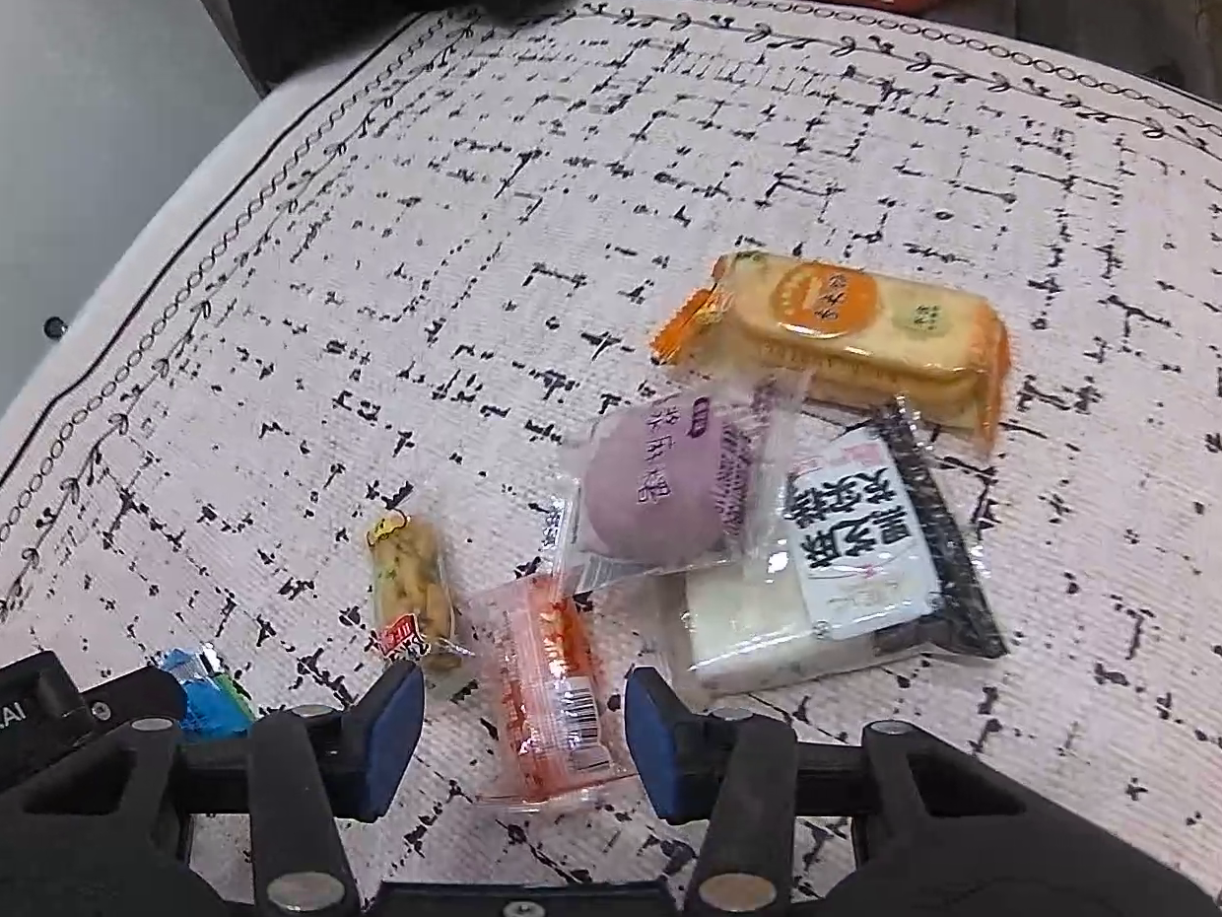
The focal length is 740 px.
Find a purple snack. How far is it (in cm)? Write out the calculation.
Location: (663, 487)
Edges: (653, 565), (677, 396)
Span in the image = √((677 - 653)² + (565 - 396)²) = 171 px
Actual span ≈ 3.6 cm
Depth = focal length × actual span / span in the image = 740 × 3.6 / 171 = 15.6 cm
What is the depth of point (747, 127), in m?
0.258
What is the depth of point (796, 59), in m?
0.271
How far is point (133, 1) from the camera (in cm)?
97.3
